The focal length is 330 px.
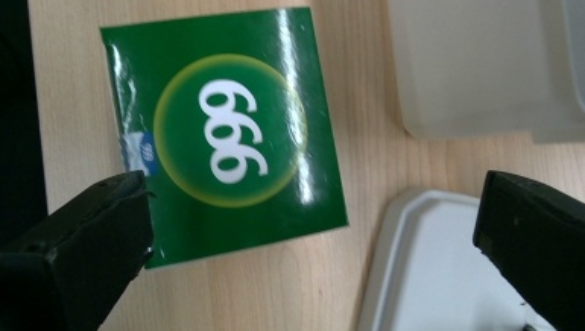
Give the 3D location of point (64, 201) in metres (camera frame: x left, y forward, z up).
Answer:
(0.123, 0.175, -0.019)

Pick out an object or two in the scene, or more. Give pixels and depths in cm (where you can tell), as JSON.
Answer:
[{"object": "white lid", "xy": [436, 284], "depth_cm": 18.4}, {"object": "green box", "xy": [225, 137], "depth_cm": 11.7}, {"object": "bin wall", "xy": [471, 64]}]

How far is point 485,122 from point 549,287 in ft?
0.29

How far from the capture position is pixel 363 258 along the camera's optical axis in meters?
0.21

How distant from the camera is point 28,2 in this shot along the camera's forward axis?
173 millimetres

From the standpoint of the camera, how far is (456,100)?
153 millimetres

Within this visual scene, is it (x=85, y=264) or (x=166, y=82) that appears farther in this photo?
(x=166, y=82)

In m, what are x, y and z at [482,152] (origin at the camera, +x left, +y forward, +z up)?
(-0.126, 0.222, 0.009)

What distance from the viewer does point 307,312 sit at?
0.20m

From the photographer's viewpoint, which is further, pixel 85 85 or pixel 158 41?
pixel 85 85

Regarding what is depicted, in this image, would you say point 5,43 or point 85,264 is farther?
point 5,43

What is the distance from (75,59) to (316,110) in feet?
0.47

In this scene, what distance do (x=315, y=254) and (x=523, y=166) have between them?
0.16 m

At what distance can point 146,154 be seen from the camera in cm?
11.3

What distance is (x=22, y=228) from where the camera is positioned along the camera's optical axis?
260mm

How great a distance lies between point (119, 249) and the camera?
0.07m

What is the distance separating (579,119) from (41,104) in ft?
0.77

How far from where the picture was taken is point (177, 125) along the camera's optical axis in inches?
4.51
